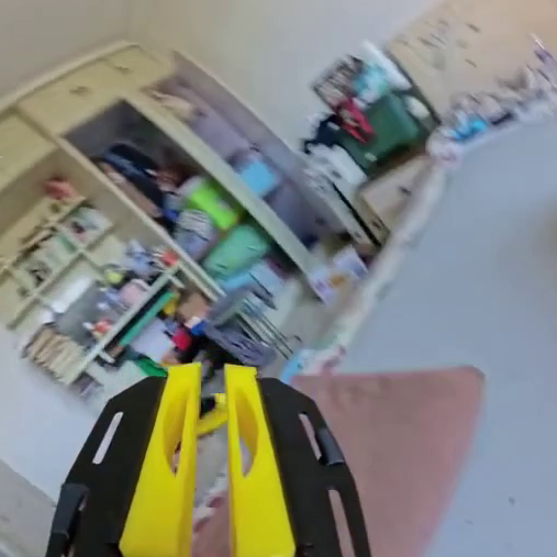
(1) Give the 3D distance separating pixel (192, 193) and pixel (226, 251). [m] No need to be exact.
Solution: ~0.5 meters.
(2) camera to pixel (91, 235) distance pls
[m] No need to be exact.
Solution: ~2.3 meters.
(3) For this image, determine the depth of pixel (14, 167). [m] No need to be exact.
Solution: ~1.7 meters.
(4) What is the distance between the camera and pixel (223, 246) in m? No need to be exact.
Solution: ~2.5 meters.
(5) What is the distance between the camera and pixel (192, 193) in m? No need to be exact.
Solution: ~2.4 meters.
